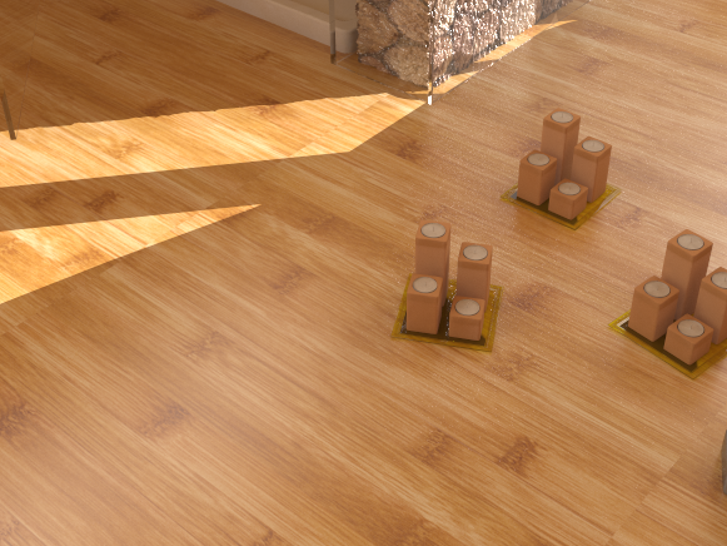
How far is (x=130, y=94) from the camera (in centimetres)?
210

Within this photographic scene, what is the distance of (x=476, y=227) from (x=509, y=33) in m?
0.57

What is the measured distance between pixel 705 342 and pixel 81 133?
1.13 meters

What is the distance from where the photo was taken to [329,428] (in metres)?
1.44

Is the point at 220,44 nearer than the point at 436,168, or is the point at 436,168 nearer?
the point at 436,168

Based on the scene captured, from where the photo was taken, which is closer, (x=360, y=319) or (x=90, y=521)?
(x=90, y=521)

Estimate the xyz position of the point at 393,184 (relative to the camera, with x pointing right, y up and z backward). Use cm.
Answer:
(5, 15, -186)

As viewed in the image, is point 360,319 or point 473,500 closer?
point 473,500

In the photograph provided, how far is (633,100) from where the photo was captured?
205cm

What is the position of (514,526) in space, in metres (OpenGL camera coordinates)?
(0.18, -0.29, -1.32)

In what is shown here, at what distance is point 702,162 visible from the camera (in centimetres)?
189

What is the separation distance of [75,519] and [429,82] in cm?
105

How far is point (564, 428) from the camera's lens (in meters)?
1.44

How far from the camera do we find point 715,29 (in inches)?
88.7

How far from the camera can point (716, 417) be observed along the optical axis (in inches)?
57.2

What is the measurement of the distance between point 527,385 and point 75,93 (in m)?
1.10

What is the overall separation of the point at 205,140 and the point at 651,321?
85 centimetres

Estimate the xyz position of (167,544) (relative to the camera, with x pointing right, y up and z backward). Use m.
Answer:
(-0.23, -0.32, -1.30)

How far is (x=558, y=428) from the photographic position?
144 centimetres

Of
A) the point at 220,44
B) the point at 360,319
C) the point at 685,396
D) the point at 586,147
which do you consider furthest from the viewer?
the point at 220,44

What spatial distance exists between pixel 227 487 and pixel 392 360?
11.9 inches

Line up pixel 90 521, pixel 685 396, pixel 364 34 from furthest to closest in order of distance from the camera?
pixel 364 34
pixel 685 396
pixel 90 521

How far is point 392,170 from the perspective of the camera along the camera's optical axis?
1.89 m
